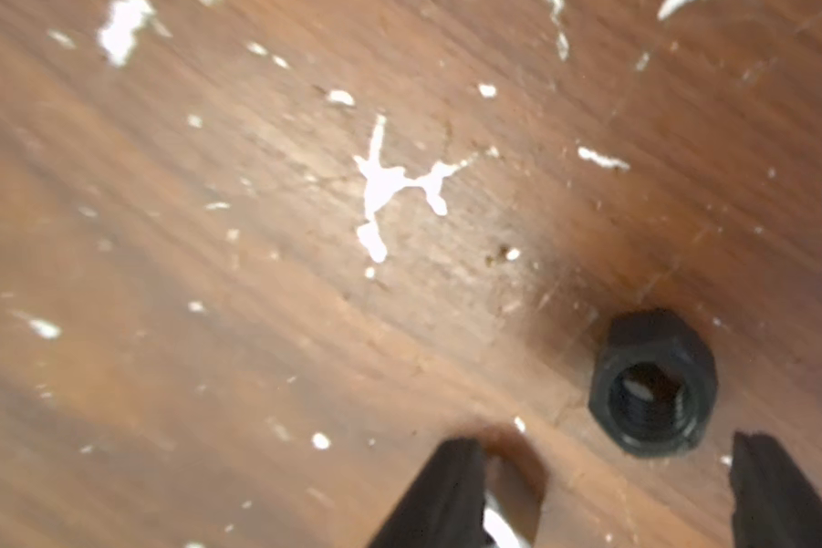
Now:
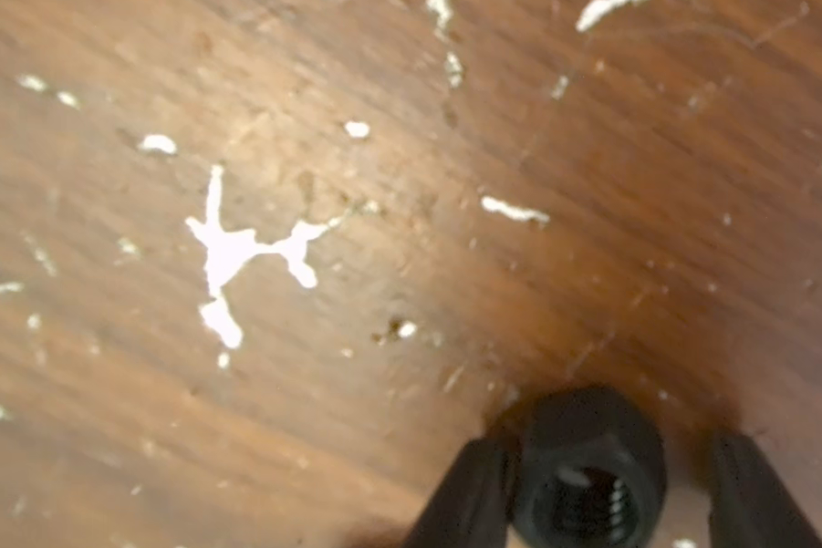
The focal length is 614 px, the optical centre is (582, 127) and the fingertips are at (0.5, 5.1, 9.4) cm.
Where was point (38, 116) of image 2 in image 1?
[259, 74]
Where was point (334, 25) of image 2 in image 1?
[476, 11]
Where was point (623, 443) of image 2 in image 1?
[684, 346]
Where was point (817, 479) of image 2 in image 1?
out of view
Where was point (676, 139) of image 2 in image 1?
[732, 105]
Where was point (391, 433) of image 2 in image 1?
[494, 341]
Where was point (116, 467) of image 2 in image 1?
[279, 358]
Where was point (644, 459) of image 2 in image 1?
[701, 362]
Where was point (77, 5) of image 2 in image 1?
out of view
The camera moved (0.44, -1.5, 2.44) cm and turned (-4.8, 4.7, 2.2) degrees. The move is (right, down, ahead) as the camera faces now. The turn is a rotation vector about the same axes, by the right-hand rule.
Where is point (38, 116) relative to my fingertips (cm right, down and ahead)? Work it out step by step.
Match in image 1: (259, 74)
Lens distortion: small
Corrected for the turn = (259, 74) rotated by (4.8, -4.7, -2.2) degrees = (185, 32)
Disparity in x = 185 - 38 = 147 px
Pixels from centre = 185 - 582 = -397 px
Depth = (focal length · move right - pixels from centre · move ahead) / disparity = (614 · 0.44 - (-397) · 2.44) / 147 = (270.16 - (-968.68)) / 147 = 1238.84 / 147 = 8.4 cm
Right of the camera = (x - centre x) · depth / focal length = (38 - 582) · 8.4 / 614 = -7.4 cm
Down from the camera = (y - centre y) · depth / focal length = (116 - 127) · 8.4 / 614 = -0.2 cm
Offset = (right, down, depth) - fingertips = (-7.4, -0.2, 8.4) - (0.5, 5.1, 9.4) = (-7.9, -5.3, -1.0) cm
Is that point where the fingertips would close? no
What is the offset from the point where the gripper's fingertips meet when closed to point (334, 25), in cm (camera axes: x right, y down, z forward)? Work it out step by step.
Match in image 1: (476, 11)
Lens distortion: small
Corrected for the turn = (476, 11) rotated by (4.8, -4.7, -2.2) degrees = (415, -41)
Disparity in x = 415 - 334 = 81 px
Pixels from centre = 415 - 582 = -167 px
Depth = (focal length · move right - pixels from centre · move ahead) / disparity = (614 · 0.44 - (-167) · 2.44) / 81 = (270.16 - (-407.48)) / 81 = 677.64 / 81 = 8.4 cm
Right of the camera = (x - centre x) · depth / focal length = (334 - 582) · 8.4 / 614 = -3.4 cm
Down from the camera = (y - centre y) · depth / focal length = (25 - 127) · 8.4 / 614 = -1.4 cm
Offset = (right, down, depth) - fingertips = (-3.4, -1.4, 8.4) - (0.5, 5.1, 9.4) = (-3.9, -6.5, -1.0) cm
Is that point where the fingertips would close? no
